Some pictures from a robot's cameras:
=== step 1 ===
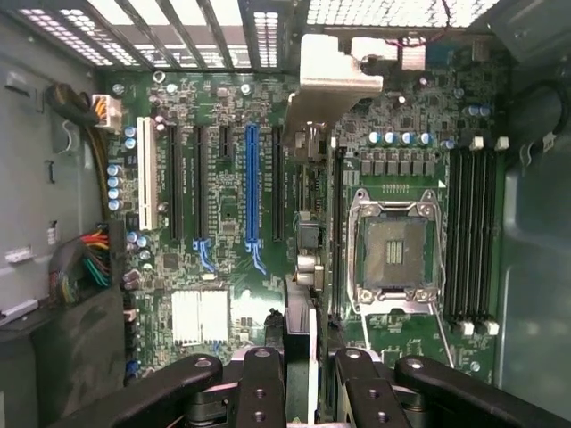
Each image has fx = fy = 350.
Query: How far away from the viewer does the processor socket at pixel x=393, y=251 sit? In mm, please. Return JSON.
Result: {"value_mm": 288}
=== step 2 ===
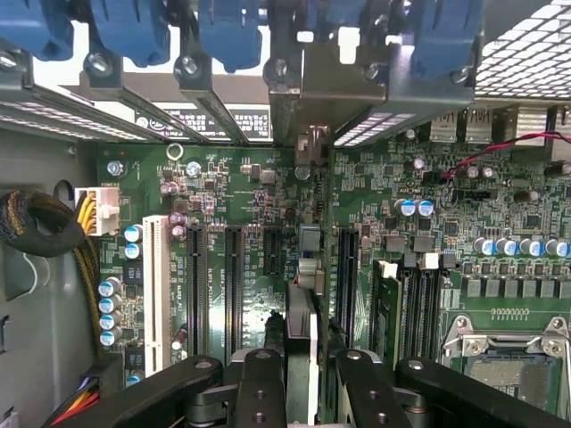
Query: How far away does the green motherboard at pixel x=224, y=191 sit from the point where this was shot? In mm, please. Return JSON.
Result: {"value_mm": 190}
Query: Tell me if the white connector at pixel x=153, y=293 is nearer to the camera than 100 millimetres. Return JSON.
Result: {"value": false}
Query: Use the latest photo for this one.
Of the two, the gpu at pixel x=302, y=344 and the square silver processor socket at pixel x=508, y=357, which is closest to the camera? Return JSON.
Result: {"value": "gpu"}
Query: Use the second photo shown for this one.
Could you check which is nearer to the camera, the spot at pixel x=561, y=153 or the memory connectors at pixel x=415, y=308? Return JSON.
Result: {"value": "spot at pixel x=561, y=153"}
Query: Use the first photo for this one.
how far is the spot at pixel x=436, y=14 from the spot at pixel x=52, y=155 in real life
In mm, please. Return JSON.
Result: {"value_mm": 262}
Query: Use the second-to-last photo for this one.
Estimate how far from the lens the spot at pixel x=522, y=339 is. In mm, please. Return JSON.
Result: {"value_mm": 268}
